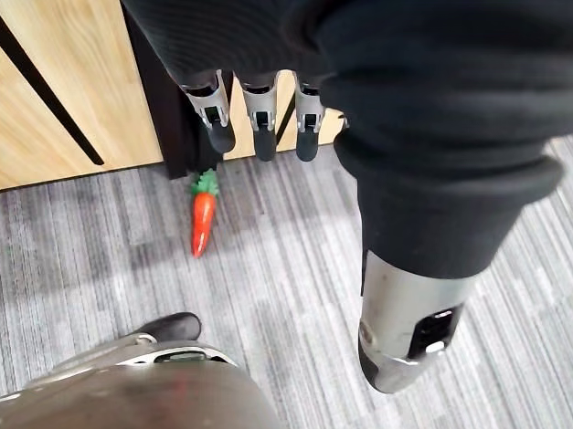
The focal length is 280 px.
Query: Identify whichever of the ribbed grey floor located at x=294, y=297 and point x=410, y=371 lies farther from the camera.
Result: The ribbed grey floor located at x=294, y=297.
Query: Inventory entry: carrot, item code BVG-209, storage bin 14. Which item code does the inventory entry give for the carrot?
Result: The carrot's item code is BVG-209.
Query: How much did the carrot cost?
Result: Can't tell from the photo.
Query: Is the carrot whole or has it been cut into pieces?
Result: The carrot is whole.
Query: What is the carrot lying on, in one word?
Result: Floor
